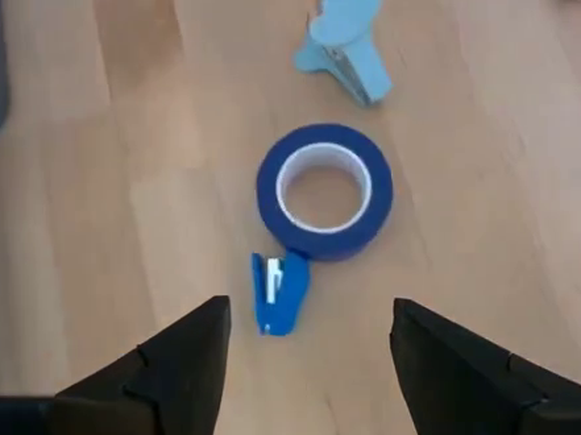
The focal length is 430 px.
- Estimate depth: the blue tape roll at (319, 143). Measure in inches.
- 7.7 in
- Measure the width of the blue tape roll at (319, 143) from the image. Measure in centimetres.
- 6.0 cm
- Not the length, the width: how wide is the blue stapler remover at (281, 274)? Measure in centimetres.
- 2.4 cm
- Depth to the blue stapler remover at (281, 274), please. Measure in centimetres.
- 20.1 cm
